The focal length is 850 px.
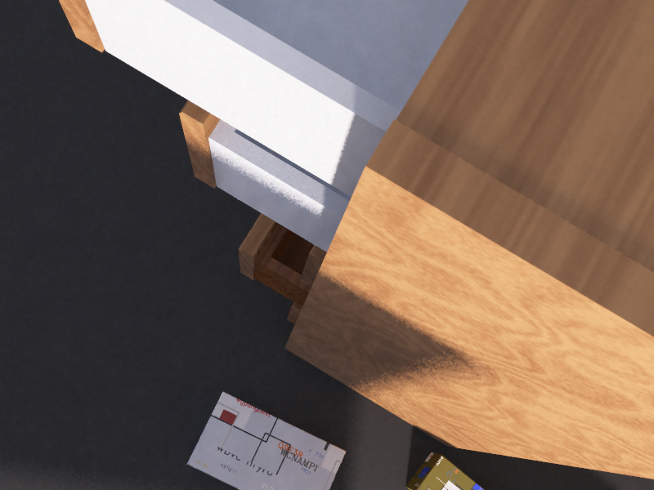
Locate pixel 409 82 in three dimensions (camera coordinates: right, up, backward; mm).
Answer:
(33, 65, -342)

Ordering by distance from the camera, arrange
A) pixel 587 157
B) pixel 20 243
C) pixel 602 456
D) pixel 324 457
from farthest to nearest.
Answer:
pixel 20 243 > pixel 324 457 > pixel 602 456 > pixel 587 157

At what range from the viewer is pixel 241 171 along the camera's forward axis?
392 mm

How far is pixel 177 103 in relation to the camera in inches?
32.80

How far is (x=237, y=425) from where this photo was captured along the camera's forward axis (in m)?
0.715

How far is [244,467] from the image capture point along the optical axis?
708 mm

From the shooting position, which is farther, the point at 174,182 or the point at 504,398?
the point at 174,182

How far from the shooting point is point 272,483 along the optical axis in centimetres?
70.8

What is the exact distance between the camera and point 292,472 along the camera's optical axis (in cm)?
71.1

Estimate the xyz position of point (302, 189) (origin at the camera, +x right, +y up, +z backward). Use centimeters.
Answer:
(-1.0, 2.4, -36.9)

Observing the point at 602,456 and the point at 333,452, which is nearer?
the point at 602,456

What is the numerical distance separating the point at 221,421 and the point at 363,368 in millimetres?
170

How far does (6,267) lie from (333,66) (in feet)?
1.792

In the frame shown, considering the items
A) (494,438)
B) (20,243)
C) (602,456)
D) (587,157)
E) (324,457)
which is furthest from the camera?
(20,243)

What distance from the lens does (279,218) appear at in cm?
43.5

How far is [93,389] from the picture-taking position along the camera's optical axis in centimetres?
77.3

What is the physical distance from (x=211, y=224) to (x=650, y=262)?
626mm

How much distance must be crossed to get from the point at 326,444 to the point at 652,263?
53.3 centimetres

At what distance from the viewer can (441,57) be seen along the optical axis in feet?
0.732

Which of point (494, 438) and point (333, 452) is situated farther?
point (333, 452)

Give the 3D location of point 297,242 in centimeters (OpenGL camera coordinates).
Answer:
(-2.3, 0.2, -67.9)

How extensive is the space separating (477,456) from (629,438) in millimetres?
473

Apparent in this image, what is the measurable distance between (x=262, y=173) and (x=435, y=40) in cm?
9.4
